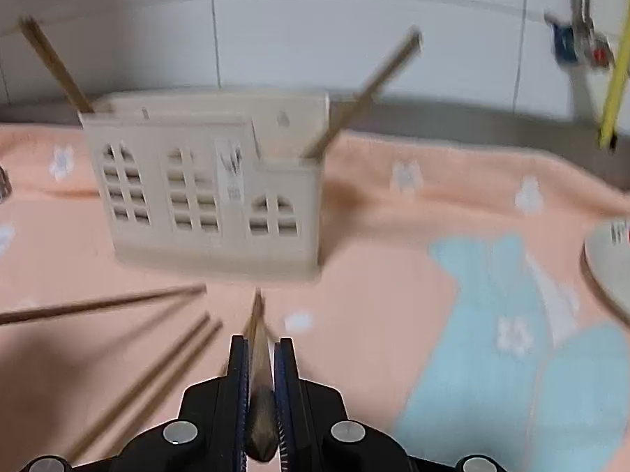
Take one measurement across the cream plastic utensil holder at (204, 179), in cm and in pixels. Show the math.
Actual span ≈ 15.2 cm
Edge pixels: (194, 272), (205, 92)
Span in pixels = √((205 - 194)² + (272 - 92)²) = 180 px
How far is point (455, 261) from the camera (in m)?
0.36
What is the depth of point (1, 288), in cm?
36.1
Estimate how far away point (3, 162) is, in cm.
52.2
